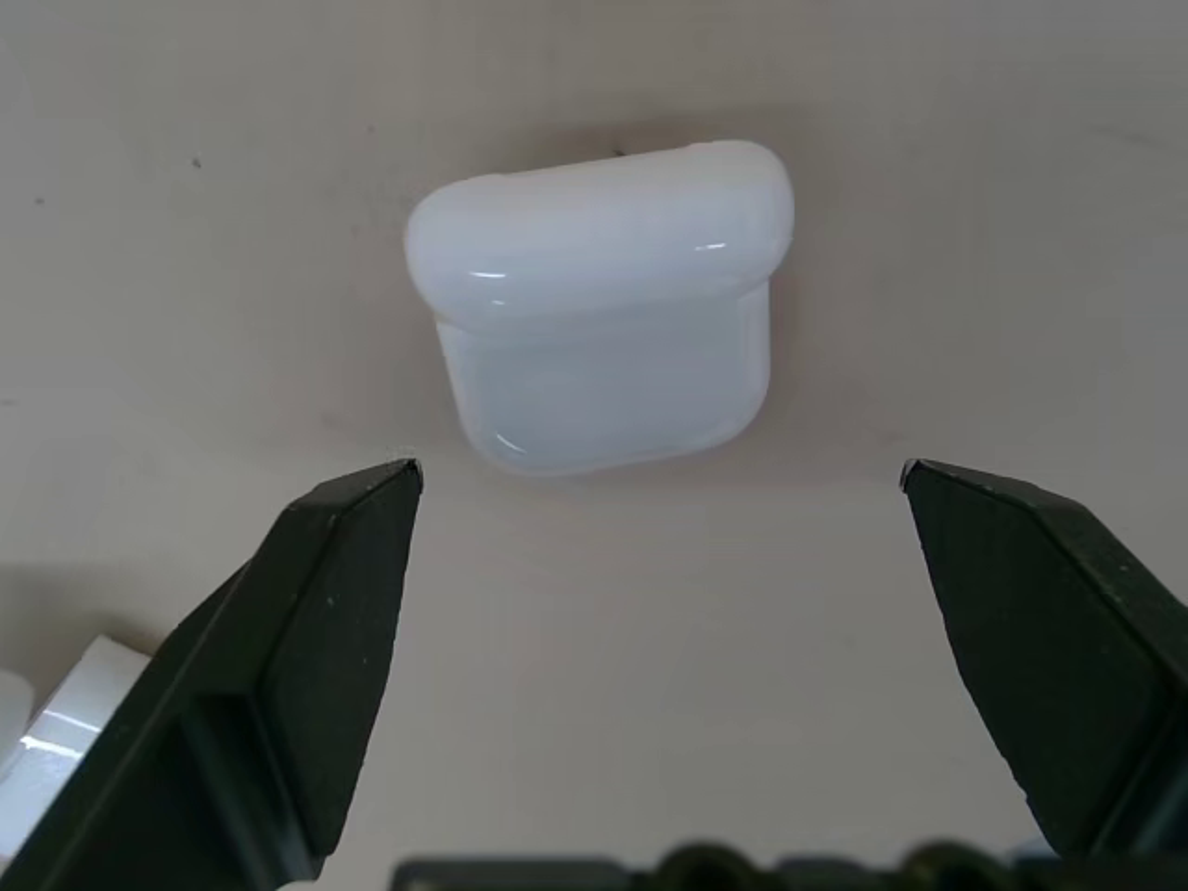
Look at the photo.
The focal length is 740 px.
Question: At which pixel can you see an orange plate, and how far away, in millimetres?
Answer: No orange plate in this image

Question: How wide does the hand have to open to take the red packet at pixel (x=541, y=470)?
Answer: No red packet in view

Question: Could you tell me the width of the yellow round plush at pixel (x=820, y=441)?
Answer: No yellow round plush visible

